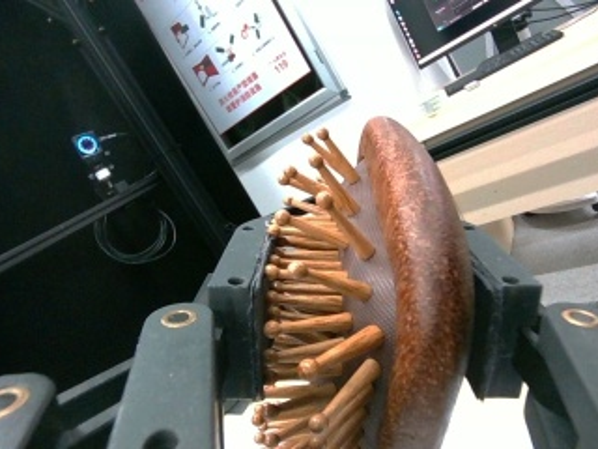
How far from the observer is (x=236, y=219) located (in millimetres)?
1531

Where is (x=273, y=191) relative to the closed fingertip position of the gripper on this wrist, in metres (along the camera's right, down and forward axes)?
(-0.116, -0.141, 1.566)

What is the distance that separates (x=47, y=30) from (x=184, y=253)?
84.0cm

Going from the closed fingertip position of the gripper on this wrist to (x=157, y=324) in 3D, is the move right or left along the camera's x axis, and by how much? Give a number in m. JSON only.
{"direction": "left", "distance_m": 0.040}

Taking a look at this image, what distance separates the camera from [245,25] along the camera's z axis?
4.451 ft

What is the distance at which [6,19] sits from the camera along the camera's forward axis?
4.138 ft

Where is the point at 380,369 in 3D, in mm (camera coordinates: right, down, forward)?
(16, 29, 80)

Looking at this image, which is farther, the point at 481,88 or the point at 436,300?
the point at 481,88

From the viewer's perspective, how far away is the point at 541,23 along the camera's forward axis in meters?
1.494

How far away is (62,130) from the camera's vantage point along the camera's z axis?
132.2 centimetres

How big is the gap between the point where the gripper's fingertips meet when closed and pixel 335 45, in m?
1.248

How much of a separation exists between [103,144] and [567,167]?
1.457m

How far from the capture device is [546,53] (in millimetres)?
1126

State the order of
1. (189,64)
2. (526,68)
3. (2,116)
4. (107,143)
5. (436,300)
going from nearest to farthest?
1. (436,300)
2. (526,68)
3. (2,116)
4. (107,143)
5. (189,64)

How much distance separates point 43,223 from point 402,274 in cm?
141.6

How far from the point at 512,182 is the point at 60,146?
4.686ft

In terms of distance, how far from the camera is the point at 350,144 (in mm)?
1402

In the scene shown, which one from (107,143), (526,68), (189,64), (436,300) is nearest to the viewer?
(436,300)

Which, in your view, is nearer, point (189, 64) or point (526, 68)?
point (526, 68)

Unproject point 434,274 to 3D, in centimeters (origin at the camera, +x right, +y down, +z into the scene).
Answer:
(2.4, 0.9, 7.0)

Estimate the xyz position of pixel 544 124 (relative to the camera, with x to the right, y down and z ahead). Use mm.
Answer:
(698, -284, 1113)

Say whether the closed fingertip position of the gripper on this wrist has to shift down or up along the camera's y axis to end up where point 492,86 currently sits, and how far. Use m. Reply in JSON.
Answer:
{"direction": "up", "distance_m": 0.406}

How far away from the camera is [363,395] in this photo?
81 millimetres

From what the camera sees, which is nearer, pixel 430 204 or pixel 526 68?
pixel 430 204

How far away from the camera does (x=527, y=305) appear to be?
78 millimetres

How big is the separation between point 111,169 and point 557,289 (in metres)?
1.565

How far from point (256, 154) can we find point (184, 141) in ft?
0.932
